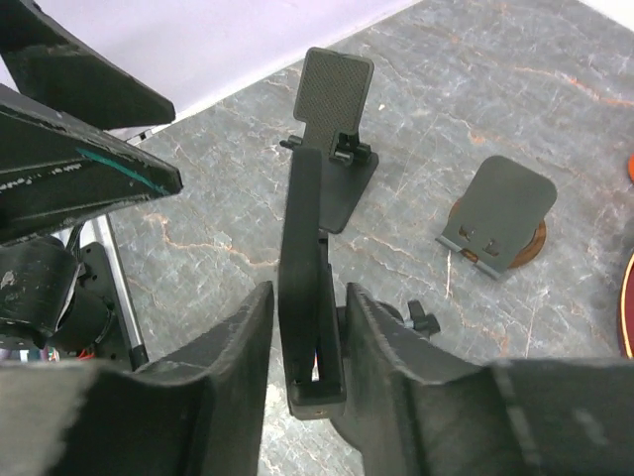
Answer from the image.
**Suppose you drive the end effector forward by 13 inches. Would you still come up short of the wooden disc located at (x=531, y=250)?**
Nope.

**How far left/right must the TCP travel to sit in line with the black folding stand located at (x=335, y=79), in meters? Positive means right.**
+0.022

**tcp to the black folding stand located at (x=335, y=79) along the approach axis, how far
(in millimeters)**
259

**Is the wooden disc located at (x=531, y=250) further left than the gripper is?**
Nope.

